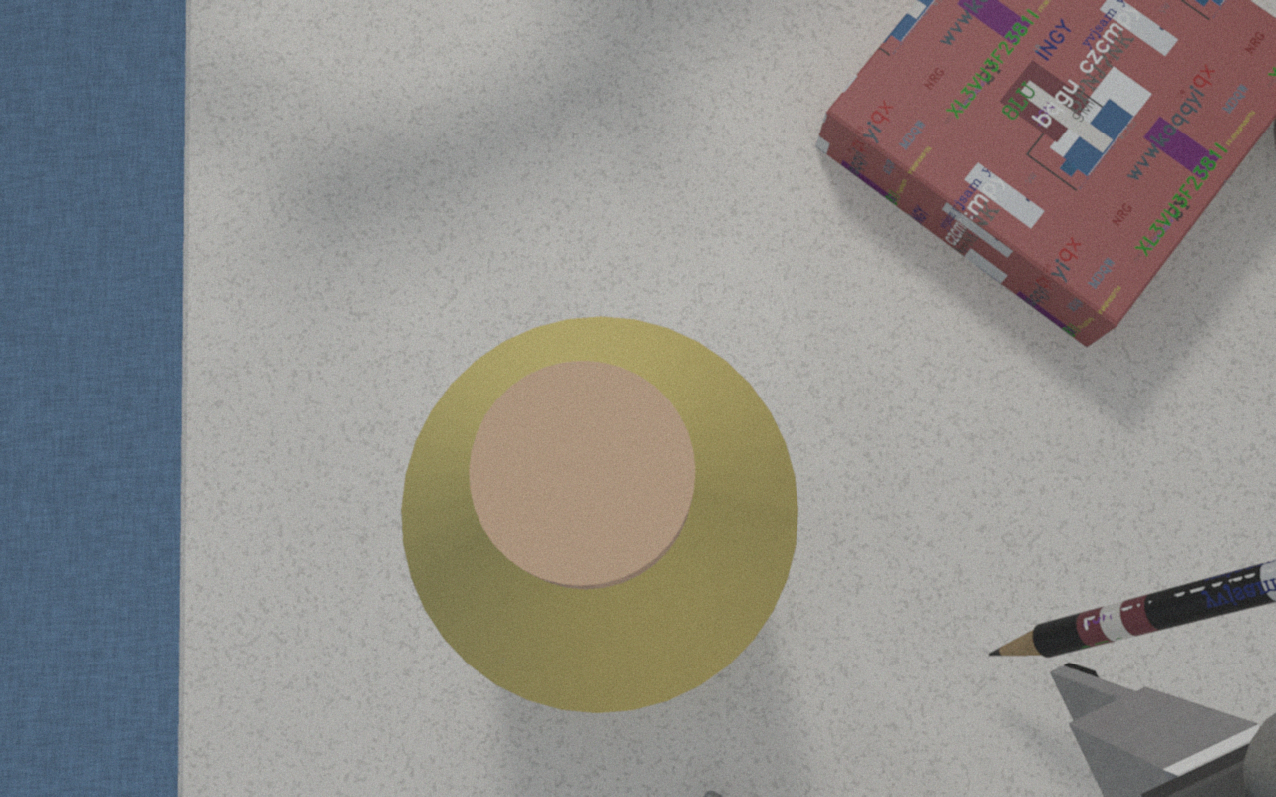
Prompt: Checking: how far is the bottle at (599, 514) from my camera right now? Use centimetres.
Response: 18.6 cm.

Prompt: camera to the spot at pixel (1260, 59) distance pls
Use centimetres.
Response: 35.4 cm.

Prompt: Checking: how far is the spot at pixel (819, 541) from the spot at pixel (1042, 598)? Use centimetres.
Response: 5.8 cm.

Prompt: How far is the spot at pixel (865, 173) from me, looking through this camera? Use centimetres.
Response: 37.0 cm.

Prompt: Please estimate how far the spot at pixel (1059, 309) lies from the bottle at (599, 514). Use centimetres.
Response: 20.9 cm.

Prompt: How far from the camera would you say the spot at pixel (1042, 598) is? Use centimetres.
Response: 35.7 cm.

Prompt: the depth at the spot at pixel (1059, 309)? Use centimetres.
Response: 35.9 cm.

